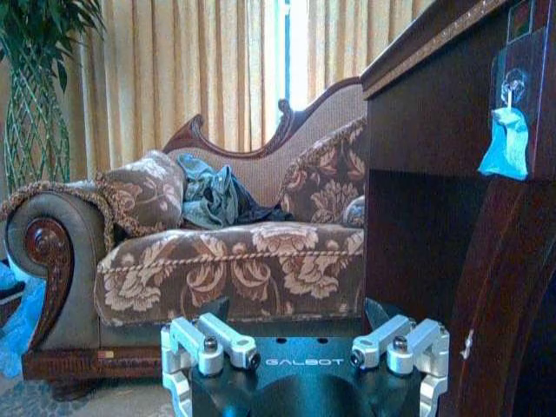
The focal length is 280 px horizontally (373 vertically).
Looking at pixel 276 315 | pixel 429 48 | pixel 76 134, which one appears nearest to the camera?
pixel 429 48

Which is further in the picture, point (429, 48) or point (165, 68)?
point (165, 68)

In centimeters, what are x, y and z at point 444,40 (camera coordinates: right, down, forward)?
(19.8, -15.8, 34.0)

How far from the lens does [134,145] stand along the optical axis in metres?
2.312

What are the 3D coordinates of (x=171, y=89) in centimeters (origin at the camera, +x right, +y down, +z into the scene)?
(-88.6, -75.6, 228.5)

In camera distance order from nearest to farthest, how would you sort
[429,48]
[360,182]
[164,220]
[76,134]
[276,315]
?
[429,48] → [276,315] → [164,220] → [360,182] → [76,134]

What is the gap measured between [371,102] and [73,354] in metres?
1.182

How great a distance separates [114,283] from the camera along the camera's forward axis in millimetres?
944

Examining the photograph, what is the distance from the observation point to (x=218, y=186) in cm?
144.3

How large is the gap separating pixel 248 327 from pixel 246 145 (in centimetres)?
151.4

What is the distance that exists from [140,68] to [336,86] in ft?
5.155

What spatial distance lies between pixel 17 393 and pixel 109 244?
1.903 ft

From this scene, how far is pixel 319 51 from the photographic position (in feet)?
7.757

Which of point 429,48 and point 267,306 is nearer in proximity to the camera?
point 429,48

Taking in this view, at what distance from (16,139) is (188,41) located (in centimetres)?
123.4

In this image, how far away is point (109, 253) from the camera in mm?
1050

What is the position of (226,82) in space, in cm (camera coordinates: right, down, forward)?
(-44.6, -80.6, 231.2)

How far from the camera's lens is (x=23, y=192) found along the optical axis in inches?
37.53

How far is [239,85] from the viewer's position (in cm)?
230.6

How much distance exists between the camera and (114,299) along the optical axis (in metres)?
0.940

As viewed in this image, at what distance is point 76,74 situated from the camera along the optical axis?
2255mm

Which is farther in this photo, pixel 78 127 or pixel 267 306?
pixel 78 127

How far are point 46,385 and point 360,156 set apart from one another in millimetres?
1644
